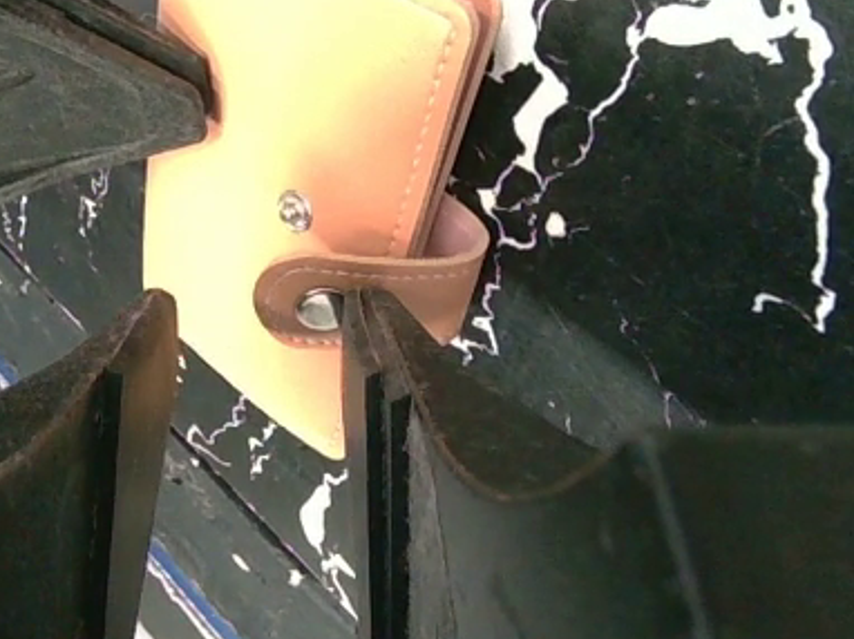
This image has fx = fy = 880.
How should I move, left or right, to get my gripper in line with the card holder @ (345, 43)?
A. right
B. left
A
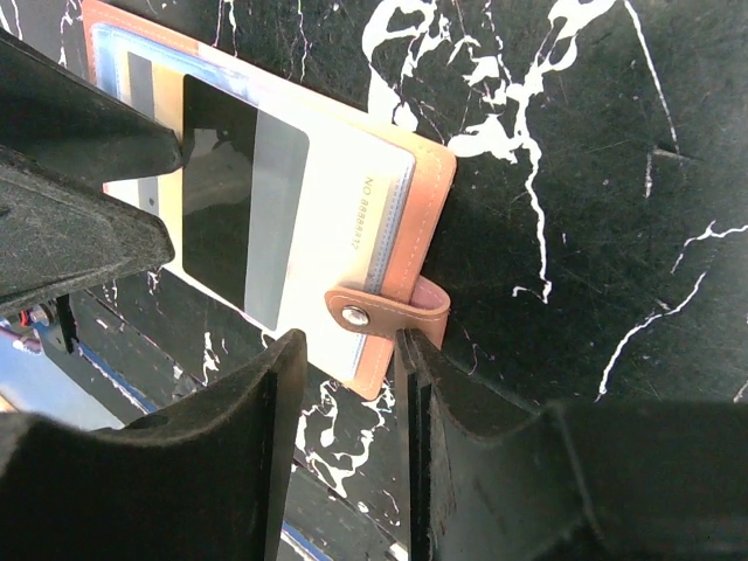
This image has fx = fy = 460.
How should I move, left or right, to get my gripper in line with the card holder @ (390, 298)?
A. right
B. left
A
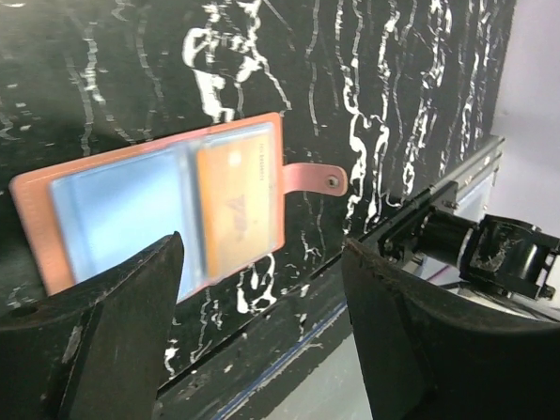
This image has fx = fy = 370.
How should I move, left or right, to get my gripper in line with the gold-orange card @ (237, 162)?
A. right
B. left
B
